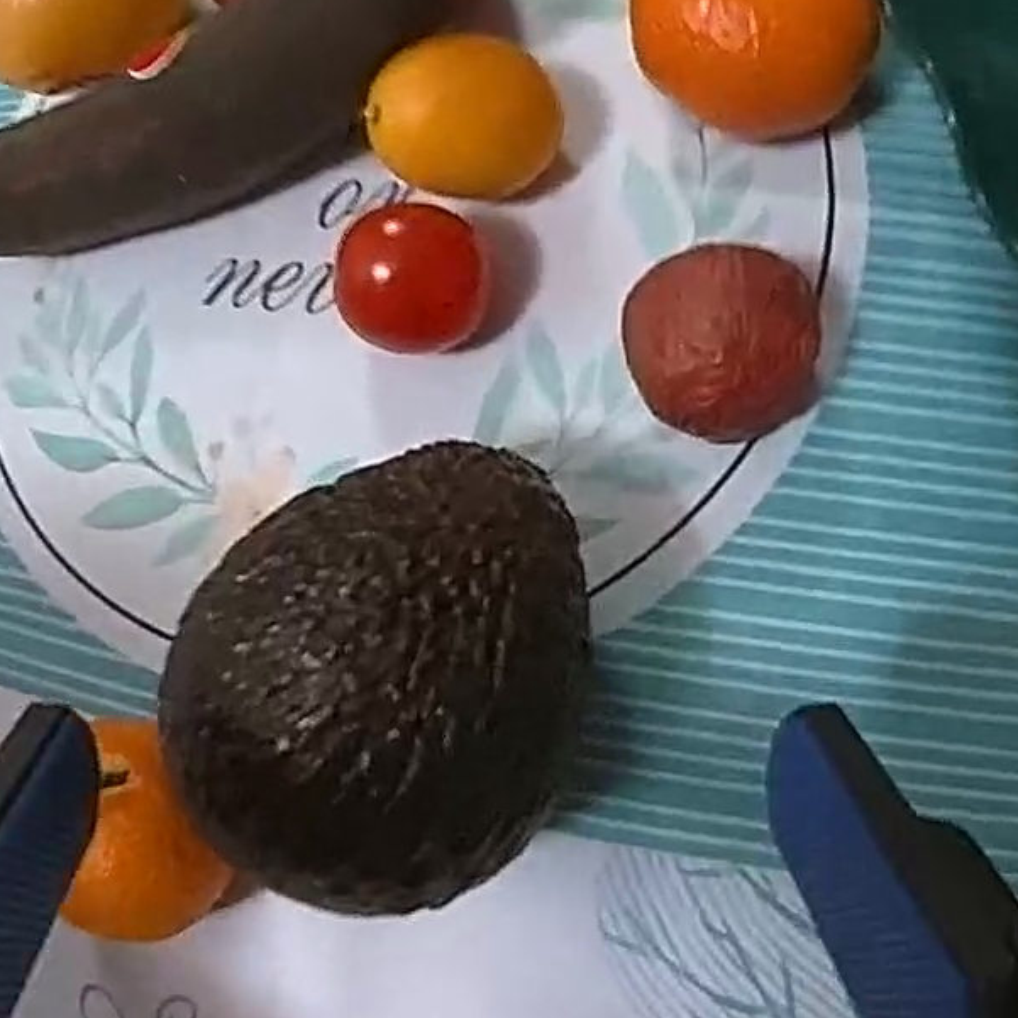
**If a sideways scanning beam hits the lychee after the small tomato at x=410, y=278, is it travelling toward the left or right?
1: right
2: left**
1

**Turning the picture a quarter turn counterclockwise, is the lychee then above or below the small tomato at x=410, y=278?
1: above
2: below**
1

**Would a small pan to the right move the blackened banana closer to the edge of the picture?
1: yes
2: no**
1

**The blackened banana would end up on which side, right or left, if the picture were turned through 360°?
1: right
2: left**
2

